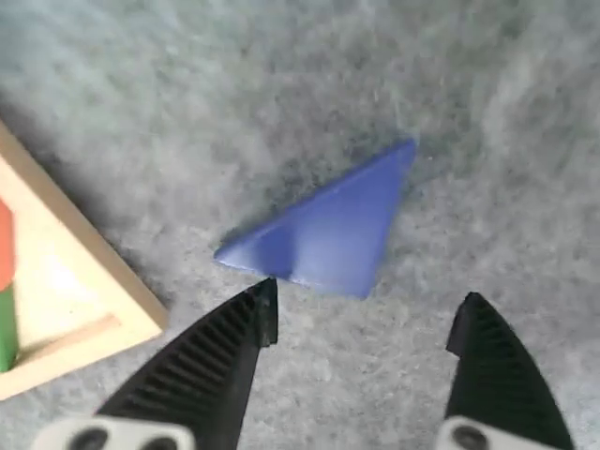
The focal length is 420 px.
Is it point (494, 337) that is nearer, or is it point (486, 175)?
point (494, 337)

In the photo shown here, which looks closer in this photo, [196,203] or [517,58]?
[517,58]

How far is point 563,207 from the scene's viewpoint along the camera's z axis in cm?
12.6

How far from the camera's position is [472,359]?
92mm

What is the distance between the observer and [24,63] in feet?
0.346

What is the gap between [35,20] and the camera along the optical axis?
0.100m

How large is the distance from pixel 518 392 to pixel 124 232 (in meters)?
0.113

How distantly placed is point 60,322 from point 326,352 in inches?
3.68

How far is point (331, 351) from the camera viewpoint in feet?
0.520

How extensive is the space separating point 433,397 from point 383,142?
0.364 feet

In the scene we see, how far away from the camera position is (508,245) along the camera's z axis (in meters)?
0.133

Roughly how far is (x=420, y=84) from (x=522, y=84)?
0.026 m

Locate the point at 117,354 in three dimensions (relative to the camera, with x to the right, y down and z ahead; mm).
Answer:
(-68, 51, 163)

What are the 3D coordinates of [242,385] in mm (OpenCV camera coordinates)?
(-12, 39, 100)

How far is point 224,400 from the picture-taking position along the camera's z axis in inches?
3.34

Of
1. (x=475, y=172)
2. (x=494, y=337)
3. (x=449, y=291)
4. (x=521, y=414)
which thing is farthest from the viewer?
(x=449, y=291)

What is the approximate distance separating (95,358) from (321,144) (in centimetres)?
10.6

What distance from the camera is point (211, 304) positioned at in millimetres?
149

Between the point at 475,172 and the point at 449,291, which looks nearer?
the point at 475,172

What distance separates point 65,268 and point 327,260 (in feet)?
0.268

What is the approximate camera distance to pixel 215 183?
0.407ft

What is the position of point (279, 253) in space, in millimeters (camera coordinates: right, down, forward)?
(-5, 10, 131)

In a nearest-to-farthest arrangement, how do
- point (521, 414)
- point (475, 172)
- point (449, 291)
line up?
point (521, 414) → point (475, 172) → point (449, 291)
